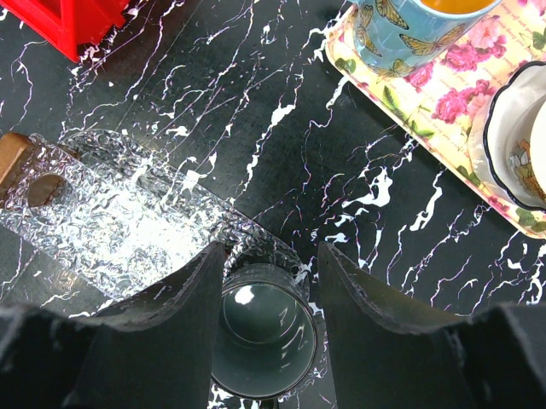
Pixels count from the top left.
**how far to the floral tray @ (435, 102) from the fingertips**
about 272 mm

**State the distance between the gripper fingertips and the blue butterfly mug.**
about 204 mm

